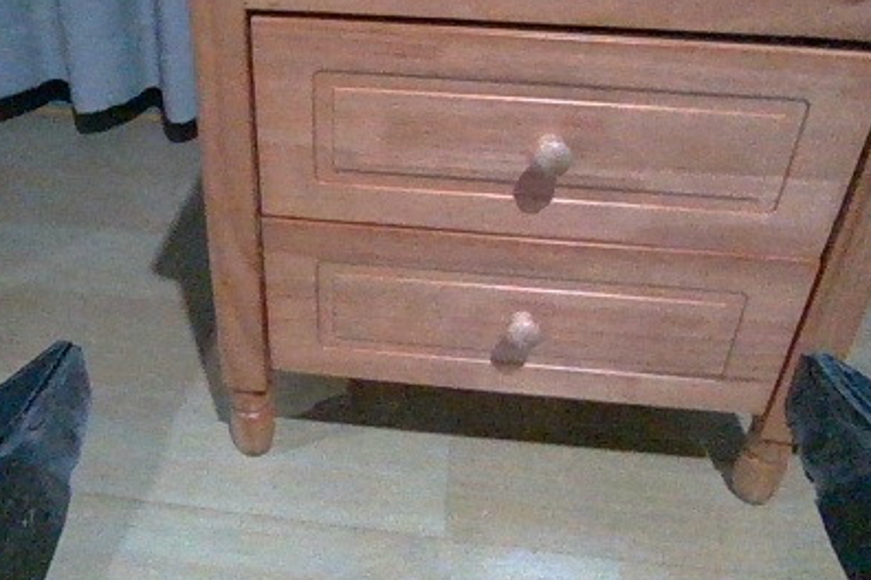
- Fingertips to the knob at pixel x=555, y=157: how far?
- 432 millimetres
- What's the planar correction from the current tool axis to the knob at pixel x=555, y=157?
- right 109 millimetres, down 169 millimetres
